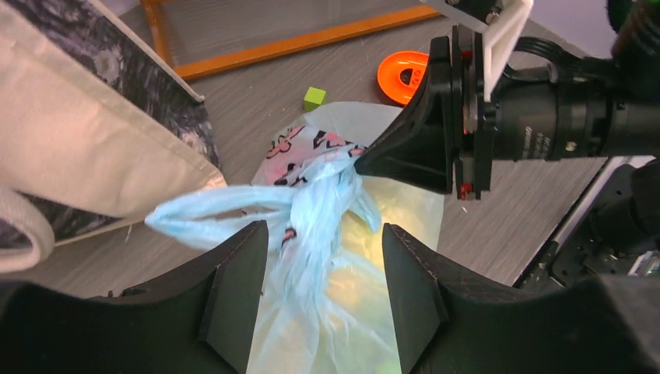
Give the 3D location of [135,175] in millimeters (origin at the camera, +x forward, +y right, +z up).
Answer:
(317, -184, 11)

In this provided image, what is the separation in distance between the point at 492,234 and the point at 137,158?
1.328ft

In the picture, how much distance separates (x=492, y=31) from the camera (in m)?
0.155

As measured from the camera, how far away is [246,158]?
0.454m

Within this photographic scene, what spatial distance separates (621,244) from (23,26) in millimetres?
564

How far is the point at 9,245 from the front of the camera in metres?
0.251

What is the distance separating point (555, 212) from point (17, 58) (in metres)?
0.541

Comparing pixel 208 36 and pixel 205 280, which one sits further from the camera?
pixel 208 36

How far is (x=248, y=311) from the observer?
11.5 centimetres

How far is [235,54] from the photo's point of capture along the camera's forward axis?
49.1 cm

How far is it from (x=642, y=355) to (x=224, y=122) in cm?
49.0

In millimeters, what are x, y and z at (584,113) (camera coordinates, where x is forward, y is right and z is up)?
(178, 136, 40)

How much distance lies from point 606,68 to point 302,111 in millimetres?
362

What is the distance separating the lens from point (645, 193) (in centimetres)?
32.7

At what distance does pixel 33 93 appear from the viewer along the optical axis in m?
0.214

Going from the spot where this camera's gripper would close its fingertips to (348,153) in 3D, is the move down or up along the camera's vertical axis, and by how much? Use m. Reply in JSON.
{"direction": "up", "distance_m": 0.045}

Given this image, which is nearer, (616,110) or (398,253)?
(398,253)

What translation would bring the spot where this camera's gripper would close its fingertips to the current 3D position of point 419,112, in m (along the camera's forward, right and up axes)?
(0.059, 0.059, 0.065)

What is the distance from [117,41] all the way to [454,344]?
40.5 cm

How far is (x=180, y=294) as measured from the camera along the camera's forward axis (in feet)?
0.225

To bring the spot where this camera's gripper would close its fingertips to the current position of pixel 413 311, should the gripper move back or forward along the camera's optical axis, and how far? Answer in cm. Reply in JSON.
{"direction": "back", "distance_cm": 5.4}

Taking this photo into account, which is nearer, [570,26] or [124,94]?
[124,94]

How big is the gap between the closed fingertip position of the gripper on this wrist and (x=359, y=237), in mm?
183

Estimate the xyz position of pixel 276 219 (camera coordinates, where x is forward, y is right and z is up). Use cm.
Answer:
(24.0, -3.8, -2.2)

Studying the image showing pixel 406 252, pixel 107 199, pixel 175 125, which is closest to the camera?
pixel 406 252

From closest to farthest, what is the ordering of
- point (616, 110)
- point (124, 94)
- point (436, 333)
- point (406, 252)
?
point (436, 333) → point (406, 252) → point (616, 110) → point (124, 94)

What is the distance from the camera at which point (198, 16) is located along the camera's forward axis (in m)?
0.539
